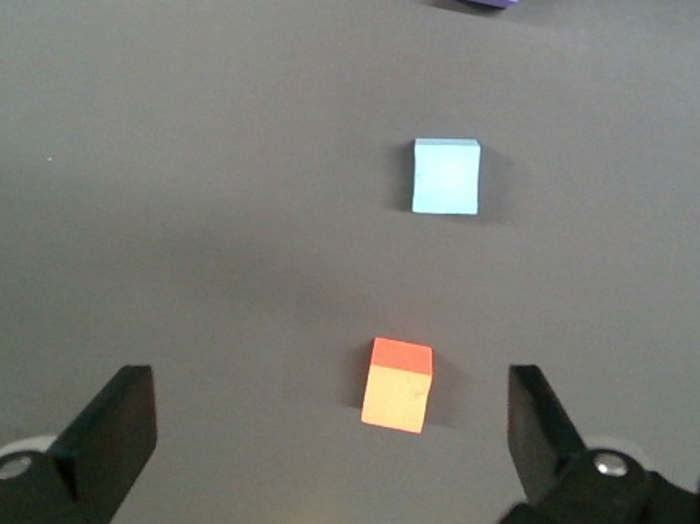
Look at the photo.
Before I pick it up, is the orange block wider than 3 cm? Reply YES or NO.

YES

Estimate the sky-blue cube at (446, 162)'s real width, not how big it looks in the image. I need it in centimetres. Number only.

5.6

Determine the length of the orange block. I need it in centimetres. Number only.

8.3

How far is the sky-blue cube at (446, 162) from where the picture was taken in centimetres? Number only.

54.6

